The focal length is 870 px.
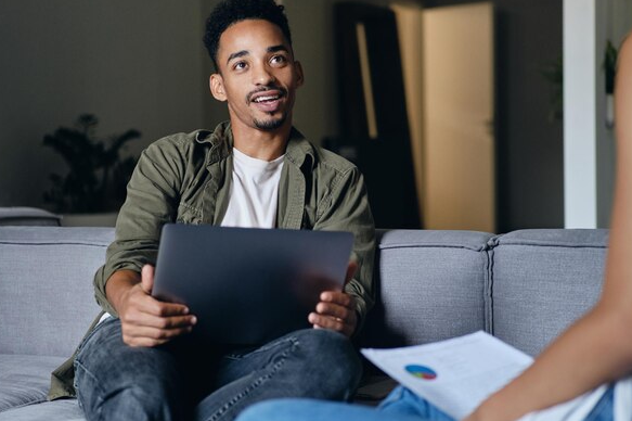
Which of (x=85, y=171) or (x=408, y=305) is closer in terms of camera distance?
(x=408, y=305)

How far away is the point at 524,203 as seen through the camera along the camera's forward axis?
789 centimetres

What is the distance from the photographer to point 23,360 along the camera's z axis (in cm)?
207

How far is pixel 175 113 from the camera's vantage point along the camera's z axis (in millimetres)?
5551

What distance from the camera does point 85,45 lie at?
4885 mm

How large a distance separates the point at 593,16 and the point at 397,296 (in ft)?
7.84

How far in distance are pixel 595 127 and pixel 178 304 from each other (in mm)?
2800

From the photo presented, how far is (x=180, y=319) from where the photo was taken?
4.62 feet

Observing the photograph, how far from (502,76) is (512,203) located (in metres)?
1.16

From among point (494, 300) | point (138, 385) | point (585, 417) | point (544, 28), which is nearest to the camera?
point (585, 417)

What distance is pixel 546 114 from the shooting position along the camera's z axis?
7.79 m

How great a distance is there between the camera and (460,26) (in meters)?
7.97

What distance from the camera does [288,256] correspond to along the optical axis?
136 centimetres

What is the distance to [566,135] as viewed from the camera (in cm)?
382

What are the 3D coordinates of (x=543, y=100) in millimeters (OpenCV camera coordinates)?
(2036, -984, 7799)

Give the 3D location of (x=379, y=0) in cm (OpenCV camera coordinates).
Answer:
(55, -181, 754)

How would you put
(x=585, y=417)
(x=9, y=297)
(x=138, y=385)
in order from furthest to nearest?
(x=9, y=297) > (x=138, y=385) > (x=585, y=417)

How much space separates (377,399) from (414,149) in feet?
20.3

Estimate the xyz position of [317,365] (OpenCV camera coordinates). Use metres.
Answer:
(0.00, 0.24, 1.38)

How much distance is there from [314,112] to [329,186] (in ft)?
16.6

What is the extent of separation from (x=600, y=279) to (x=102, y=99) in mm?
3880

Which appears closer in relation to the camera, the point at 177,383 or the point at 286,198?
the point at 177,383

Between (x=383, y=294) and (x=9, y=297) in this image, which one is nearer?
(x=383, y=294)
